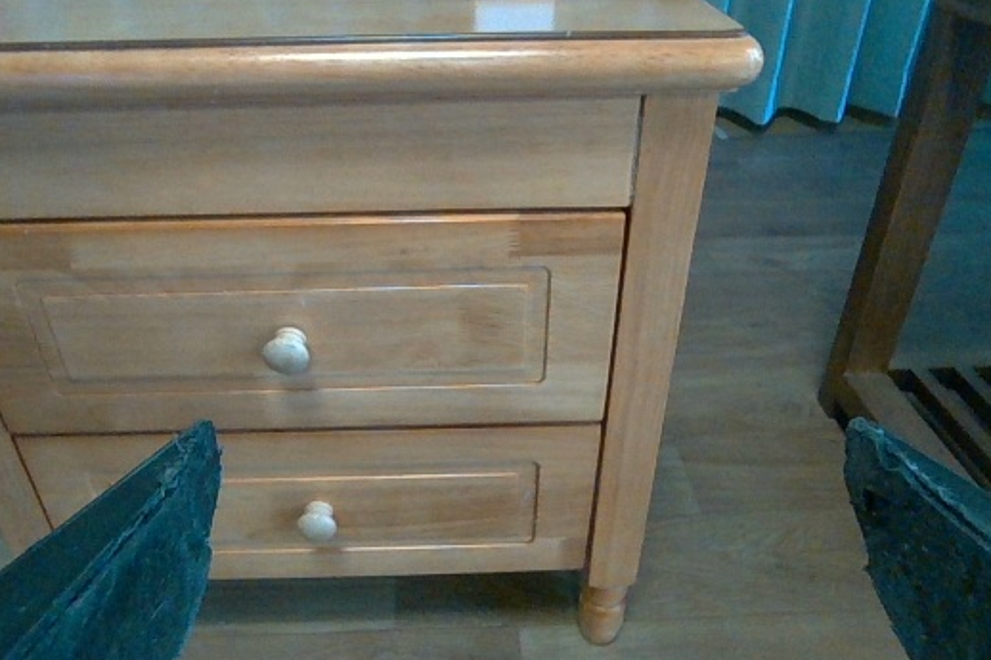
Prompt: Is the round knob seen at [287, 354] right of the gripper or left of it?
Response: left

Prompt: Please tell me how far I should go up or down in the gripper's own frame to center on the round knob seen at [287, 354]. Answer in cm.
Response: down by 17.9

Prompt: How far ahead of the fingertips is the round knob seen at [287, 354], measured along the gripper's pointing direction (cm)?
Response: 26.1

